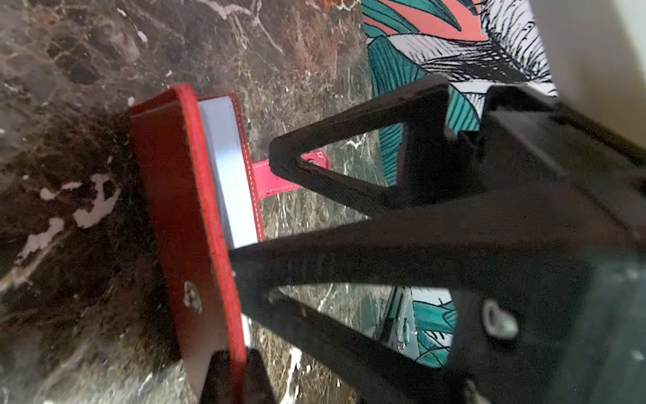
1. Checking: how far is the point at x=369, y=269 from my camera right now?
9.0 centimetres
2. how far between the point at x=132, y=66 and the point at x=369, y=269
11.8 centimetres
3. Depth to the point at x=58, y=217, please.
10.5 centimetres
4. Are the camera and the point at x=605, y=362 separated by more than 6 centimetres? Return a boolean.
true
